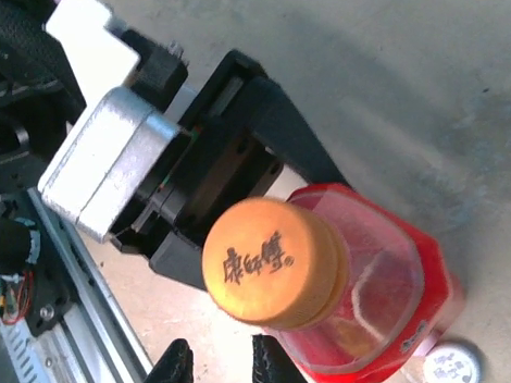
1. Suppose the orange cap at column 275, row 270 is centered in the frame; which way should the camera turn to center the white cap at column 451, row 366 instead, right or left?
right
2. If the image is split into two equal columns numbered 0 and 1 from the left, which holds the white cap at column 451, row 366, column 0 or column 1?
column 1
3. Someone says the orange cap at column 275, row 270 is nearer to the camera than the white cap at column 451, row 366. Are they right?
yes
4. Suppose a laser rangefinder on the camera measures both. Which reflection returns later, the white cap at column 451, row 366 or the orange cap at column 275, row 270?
the white cap
